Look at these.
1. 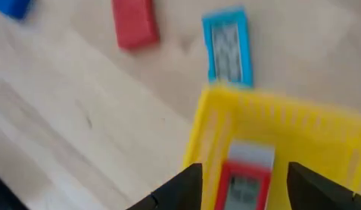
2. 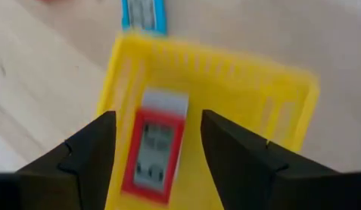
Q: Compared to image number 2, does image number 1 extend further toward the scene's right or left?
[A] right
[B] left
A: B
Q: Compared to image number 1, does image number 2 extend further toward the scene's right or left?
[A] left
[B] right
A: B
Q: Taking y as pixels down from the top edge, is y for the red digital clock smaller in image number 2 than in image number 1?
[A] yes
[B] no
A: A
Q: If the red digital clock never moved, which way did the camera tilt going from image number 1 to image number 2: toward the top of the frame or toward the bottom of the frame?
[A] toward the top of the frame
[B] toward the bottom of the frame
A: B
